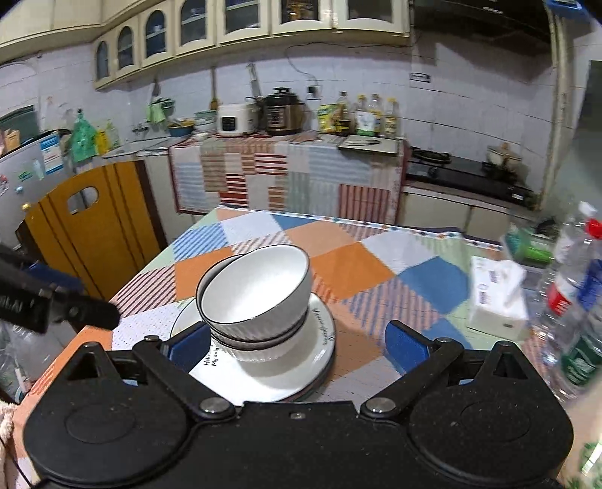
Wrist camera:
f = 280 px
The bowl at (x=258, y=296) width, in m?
0.111 metres
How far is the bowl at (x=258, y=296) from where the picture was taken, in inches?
11.3 inches
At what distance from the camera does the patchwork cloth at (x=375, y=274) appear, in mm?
507 millimetres
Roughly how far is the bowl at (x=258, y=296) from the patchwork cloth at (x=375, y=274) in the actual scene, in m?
0.288 metres
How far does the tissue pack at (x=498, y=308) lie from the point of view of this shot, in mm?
338 millimetres
